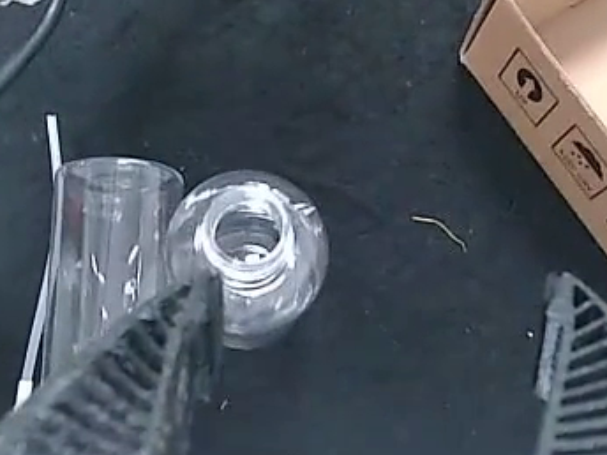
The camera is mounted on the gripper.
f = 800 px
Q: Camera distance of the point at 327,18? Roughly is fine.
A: 31 cm
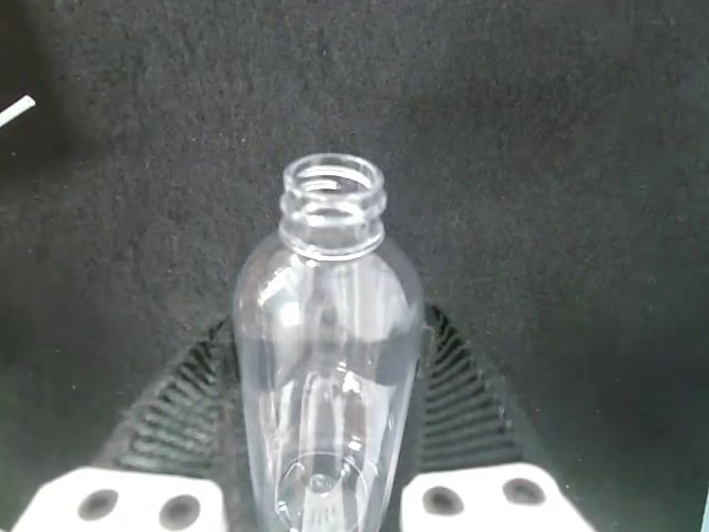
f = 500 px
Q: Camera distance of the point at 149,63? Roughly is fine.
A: 19 cm
